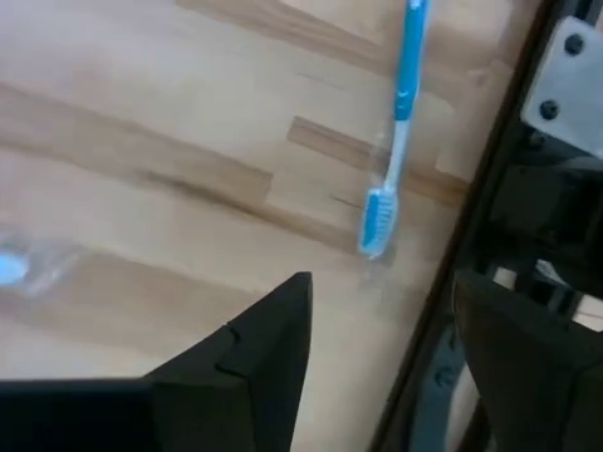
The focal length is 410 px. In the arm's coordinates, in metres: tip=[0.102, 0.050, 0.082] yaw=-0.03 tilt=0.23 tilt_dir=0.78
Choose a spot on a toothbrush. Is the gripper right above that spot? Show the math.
Toothbrush: at (381, 214)
Where the gripper would land: (343, 223)
Error right in the image ≈ 0.016 m
Error up in the image ≈ 0.005 m
Image right, in the arm's axes = (cos(yaw), sin(yaw)) = (cos(-0.03), sin(-0.03)) = (1.000, -0.030)
Image up, in the arm's axes = (-sin(yaw), cos(yaw)) = (0.030, 1.000)
Move = error right * image right + error up * image up = 0.016 * (1.000, -0.030) + 0.005 * (0.030, 1.000) = (0.016, 0.005) m
New position = tip + move = (0.102, 0.050) + (0.016, 0.005) = (0.118, 0.055) m
Length of the move = sqrt(0.016^2 + 0.005^2) = 0.017 m
Lined up (within 0.02 m)? 0.017 < 0.02, so yes
